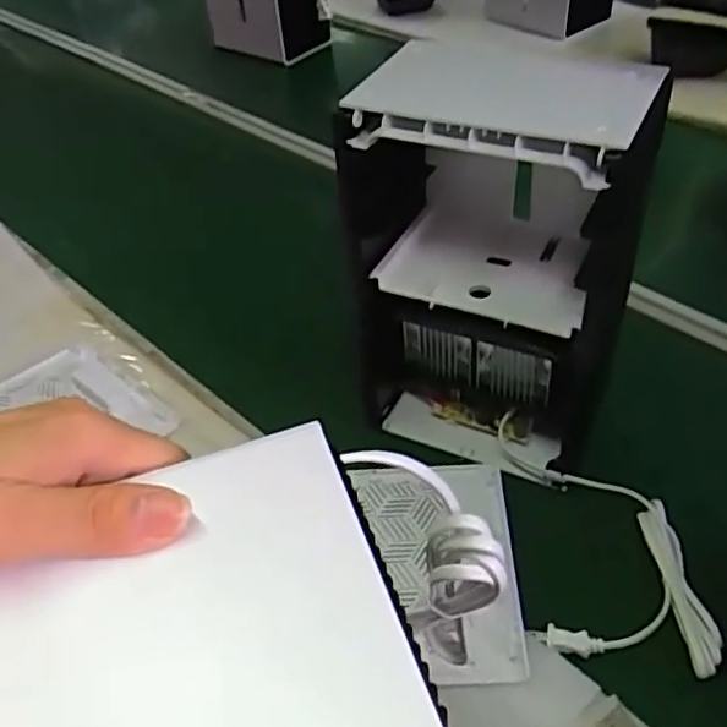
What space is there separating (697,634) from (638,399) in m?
0.276

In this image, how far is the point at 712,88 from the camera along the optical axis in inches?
47.33

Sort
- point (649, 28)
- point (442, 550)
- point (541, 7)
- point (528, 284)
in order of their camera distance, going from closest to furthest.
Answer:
1. point (442, 550)
2. point (528, 284)
3. point (649, 28)
4. point (541, 7)

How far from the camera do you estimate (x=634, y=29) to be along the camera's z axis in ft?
4.229

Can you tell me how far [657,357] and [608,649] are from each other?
0.364m

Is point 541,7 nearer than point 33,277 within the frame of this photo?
No

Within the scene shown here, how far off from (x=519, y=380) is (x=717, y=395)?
0.274 m

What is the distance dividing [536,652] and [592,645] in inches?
1.69

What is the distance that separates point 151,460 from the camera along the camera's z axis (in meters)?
0.277

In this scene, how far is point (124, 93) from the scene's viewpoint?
1511 mm

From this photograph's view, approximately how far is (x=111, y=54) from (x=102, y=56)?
0.99 inches

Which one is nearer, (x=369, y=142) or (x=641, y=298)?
(x=369, y=142)

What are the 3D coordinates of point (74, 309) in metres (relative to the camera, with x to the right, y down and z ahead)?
(-0.366, -0.069, 0.934)

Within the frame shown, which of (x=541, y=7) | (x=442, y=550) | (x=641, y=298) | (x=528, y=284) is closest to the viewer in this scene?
(x=442, y=550)

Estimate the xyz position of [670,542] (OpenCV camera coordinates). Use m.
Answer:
(0.260, 0.152, 0.626)

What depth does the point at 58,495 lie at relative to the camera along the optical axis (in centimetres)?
24.6

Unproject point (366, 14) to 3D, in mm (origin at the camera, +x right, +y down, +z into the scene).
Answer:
(7, -769, 1626)

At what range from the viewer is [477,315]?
606 mm

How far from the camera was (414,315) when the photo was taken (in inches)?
25.09

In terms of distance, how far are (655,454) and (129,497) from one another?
61.6 cm

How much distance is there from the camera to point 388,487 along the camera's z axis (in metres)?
0.669

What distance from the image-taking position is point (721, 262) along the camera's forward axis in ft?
3.714

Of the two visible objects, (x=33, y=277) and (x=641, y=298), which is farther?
(x=33, y=277)
